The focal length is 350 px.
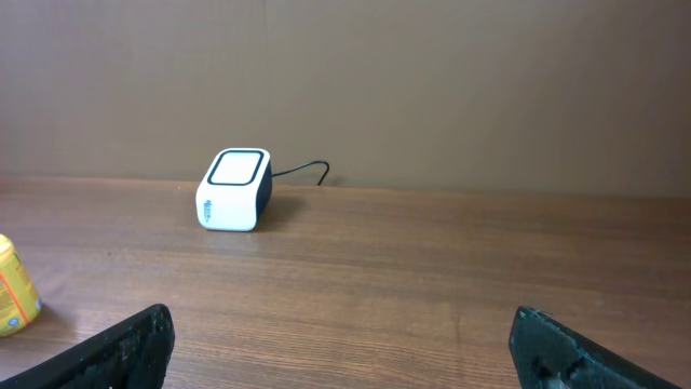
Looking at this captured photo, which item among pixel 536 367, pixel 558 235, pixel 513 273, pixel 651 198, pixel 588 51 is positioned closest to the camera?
pixel 536 367

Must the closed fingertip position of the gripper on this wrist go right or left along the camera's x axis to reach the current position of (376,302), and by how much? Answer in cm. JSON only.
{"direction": "right", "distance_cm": 3.6}

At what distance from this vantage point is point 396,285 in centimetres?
39.6

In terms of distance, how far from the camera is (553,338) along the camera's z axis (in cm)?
7.7

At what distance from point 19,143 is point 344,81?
2.258 feet

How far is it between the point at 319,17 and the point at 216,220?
1.152 feet

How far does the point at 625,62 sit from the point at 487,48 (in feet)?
0.666

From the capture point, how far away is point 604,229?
0.496 m

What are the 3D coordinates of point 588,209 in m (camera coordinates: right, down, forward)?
(0.393, 0.025, 0.554)

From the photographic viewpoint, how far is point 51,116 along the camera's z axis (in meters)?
0.683

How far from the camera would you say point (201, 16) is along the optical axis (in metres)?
0.574

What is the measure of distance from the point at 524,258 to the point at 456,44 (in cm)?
33.2

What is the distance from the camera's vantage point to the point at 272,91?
0.609 m

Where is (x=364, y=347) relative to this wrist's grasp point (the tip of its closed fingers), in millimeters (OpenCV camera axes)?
(20, 105, 223)

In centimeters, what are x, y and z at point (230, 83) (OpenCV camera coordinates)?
(-19.6, -19.2, 61.4)

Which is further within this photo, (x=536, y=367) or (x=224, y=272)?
(x=224, y=272)

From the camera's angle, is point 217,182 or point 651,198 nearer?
point 217,182

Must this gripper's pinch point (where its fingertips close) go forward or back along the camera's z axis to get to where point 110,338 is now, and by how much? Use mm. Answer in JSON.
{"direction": "back", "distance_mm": 24}

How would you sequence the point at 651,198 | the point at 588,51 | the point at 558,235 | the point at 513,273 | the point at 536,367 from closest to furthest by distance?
the point at 536,367 → the point at 513,273 → the point at 558,235 → the point at 588,51 → the point at 651,198

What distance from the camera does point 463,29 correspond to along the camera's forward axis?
1.738 ft

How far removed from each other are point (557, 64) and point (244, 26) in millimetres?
498

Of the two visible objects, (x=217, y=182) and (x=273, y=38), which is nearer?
(x=217, y=182)

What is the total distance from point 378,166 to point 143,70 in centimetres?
45.8

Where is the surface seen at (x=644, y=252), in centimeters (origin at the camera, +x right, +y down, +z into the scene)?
(38.8, 7.6, 44.5)

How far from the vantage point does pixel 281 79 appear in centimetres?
59.9

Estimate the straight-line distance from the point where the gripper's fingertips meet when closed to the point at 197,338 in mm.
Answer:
292

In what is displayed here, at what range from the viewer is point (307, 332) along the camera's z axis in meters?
0.335
